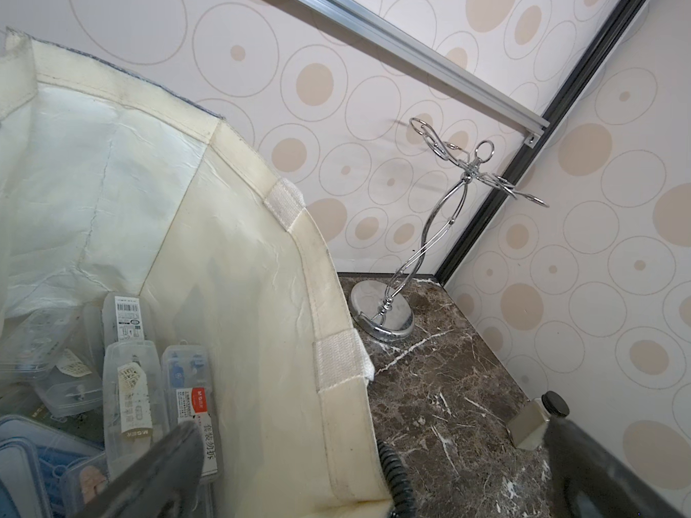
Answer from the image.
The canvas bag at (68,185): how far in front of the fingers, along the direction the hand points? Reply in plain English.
Along where the gripper points, the separation between its tips and the canvas bag at (68,185) is 24.4 cm.
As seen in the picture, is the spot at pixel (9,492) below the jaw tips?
Yes.
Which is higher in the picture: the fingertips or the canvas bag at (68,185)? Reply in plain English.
In the picture, the canvas bag at (68,185) appears higher than the fingertips.
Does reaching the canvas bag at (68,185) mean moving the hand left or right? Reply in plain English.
The canvas bag at (68,185) is positioned to the gripper's left.
